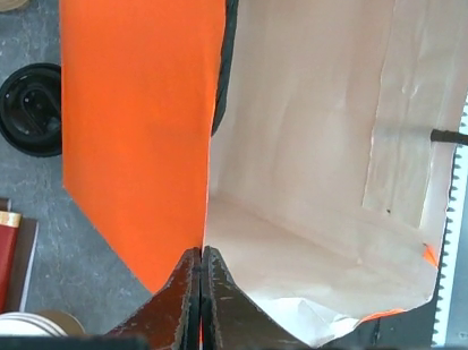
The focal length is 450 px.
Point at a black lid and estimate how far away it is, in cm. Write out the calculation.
Position in the image: (30, 96)
Opposite edges: (27, 66), (28, 154)
Apparent size = sqrt((28 - 27)**2 + (154 - 66)**2) = 88 px
True size ~ 8.2 cm
Depth = focal length * true size / apparent size = 450 * 8.2 / 88 = 41.9 cm
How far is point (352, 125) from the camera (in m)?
0.238
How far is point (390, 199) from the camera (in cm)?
21.6
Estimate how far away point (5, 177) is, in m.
0.417
